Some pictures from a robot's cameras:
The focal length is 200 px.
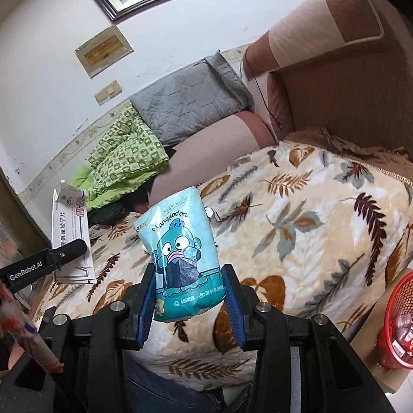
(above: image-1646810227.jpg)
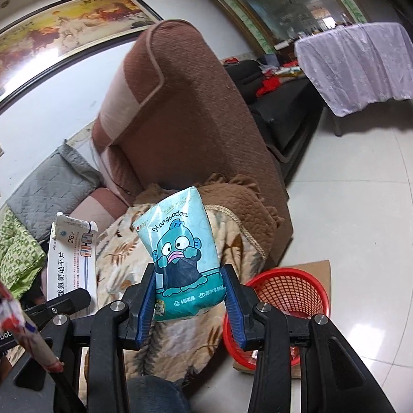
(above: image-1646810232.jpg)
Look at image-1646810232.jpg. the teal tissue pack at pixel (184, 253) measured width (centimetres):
4
